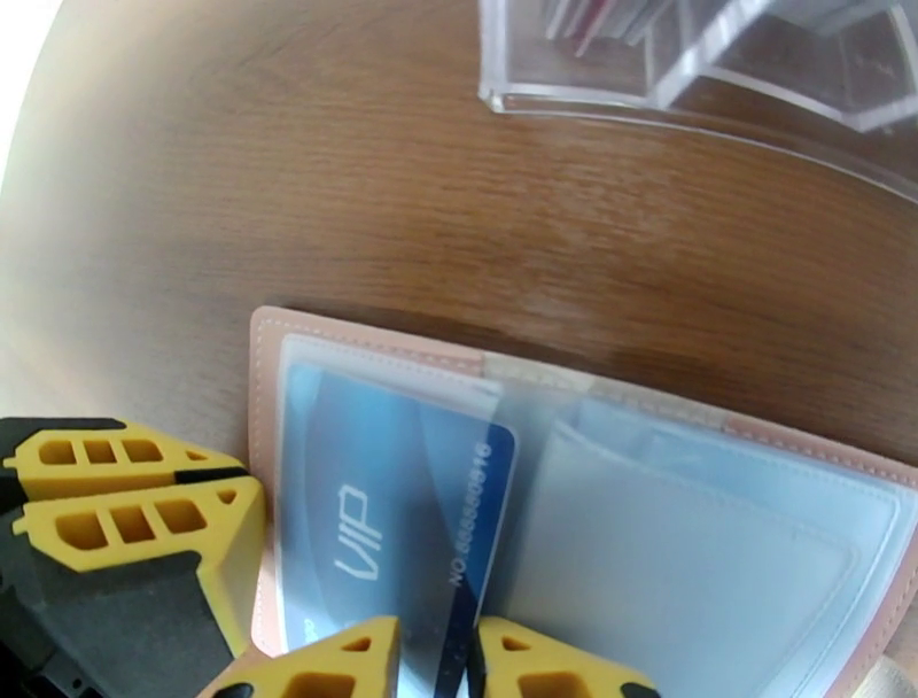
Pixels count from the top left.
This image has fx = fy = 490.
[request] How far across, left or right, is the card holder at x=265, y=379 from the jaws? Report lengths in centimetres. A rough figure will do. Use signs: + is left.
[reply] +5
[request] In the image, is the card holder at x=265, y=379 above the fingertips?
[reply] yes
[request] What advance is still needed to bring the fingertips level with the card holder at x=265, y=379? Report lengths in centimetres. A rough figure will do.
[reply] 4
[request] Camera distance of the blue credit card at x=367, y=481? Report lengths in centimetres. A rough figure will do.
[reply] 9
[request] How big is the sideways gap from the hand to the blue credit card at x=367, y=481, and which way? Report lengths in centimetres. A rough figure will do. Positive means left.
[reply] +2
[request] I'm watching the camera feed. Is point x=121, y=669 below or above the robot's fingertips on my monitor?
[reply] below
